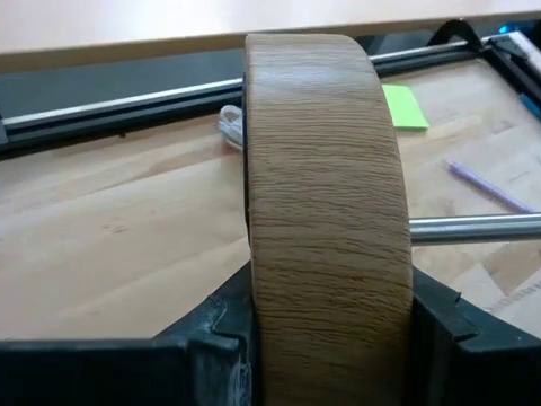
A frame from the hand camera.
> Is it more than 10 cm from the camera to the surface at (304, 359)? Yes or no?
no
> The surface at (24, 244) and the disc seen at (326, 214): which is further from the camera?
the surface at (24, 244)
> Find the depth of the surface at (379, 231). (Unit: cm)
7.6 cm
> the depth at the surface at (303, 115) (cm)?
8.7 cm
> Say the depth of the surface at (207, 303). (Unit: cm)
7.3 cm
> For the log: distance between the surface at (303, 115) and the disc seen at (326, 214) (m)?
0.026 m
